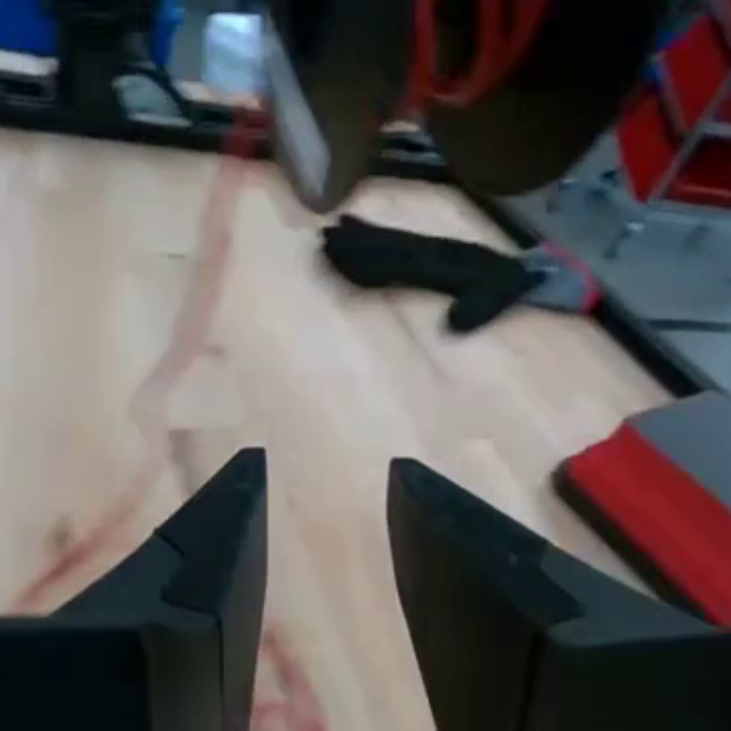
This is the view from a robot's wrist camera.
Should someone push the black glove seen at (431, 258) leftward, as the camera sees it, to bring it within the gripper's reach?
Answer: yes
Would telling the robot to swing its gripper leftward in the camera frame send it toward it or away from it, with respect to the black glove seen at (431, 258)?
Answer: away from it
